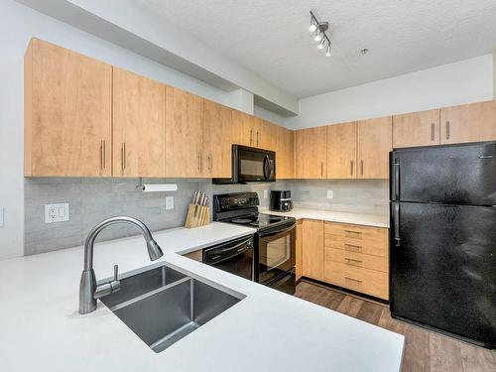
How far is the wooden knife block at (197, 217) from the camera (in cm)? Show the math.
Opposite edges: (186, 216), (210, 216)
Physical size ~ 23.2 cm
Size in the image = 210 - 186 = 24 px
Focal length ~ 240 px
Distance from the camera = focal length * physical size / size in the image = 240 * 23.2 / 24 = 232.0 cm
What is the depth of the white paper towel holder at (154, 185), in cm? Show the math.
Opposite edges: (136, 185), (177, 190)
Physical size ~ 32.1 cm
Size in the image = sqrt((177 - 136)**2 + (190 - 185)**2) = 41 px
Distance from the camera = focal length * physical size / size in the image = 240 * 32.1 / 41 = 187.9 cm
